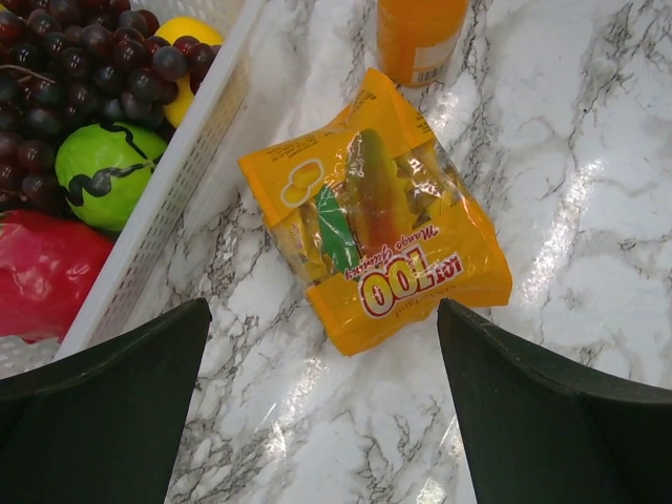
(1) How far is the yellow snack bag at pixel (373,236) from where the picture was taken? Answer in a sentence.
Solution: The yellow snack bag at pixel (373,236) is at a depth of 0.260 metres.
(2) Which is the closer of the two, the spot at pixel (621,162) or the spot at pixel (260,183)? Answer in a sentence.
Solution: Out of the spot at pixel (621,162) and the spot at pixel (260,183), closest to the camera is the spot at pixel (260,183).
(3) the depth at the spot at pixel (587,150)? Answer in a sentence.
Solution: As far as I can tell, the spot at pixel (587,150) is 0.327 metres from the camera.
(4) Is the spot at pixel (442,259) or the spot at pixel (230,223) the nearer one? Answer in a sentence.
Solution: From the camera's viewpoint, the closer of the spot at pixel (442,259) and the spot at pixel (230,223) is the spot at pixel (442,259).
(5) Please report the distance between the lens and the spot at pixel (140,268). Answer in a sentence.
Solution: Along the camera's viewing axis, the spot at pixel (140,268) is 0.306 metres out.
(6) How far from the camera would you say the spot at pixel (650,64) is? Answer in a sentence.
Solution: The distance from the camera to the spot at pixel (650,64) is 0.331 metres.
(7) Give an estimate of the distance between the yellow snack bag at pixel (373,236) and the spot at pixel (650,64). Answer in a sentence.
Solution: Taking depth into account, the yellow snack bag at pixel (373,236) and the spot at pixel (650,64) are 0.281 metres apart.
